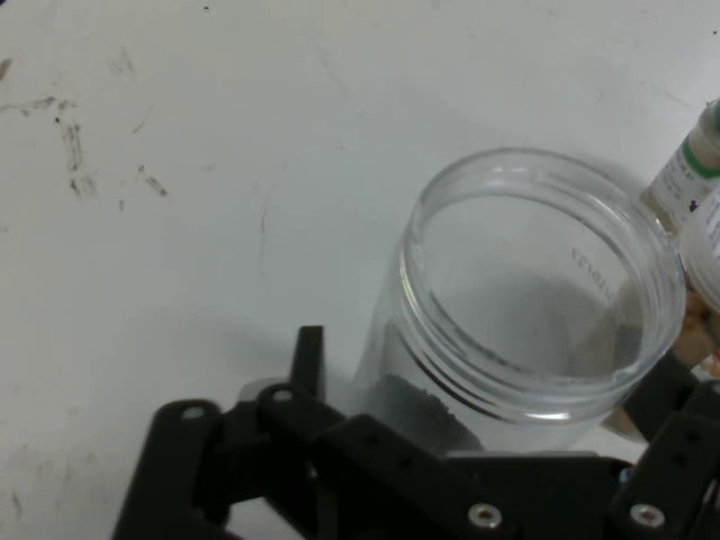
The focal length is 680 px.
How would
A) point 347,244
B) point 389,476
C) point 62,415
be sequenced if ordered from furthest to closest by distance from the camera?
point 347,244
point 62,415
point 389,476

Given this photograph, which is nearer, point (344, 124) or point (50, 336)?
point (50, 336)

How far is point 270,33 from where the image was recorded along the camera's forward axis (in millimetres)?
442

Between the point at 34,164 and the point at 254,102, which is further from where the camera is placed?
the point at 254,102

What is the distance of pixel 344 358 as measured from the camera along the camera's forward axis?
1.068 feet

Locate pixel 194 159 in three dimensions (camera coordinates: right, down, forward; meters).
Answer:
(-0.093, -0.061, 0.378)

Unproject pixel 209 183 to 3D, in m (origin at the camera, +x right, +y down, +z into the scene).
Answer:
(-0.082, -0.047, 0.371)

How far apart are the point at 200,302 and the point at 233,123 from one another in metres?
0.12

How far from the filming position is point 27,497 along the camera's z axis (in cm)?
27.4

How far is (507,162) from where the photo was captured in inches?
6.36

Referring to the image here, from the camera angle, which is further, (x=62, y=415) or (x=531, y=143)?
(x=531, y=143)

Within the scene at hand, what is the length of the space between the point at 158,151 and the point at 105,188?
37 millimetres

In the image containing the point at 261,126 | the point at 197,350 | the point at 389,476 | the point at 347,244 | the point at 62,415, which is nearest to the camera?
the point at 389,476

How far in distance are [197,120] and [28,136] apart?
0.09 metres

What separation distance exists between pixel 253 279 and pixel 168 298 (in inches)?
1.65

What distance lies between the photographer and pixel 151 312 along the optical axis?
32.5cm

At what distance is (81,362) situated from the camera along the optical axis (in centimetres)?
30.7

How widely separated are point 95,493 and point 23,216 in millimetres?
148

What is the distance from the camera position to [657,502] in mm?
99

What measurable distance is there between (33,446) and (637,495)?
0.26 metres

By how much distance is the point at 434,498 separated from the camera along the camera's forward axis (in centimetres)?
9.9

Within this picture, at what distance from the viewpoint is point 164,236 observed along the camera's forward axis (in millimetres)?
349

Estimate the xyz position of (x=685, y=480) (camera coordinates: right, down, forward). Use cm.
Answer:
(4.9, 3.2, 10.3)
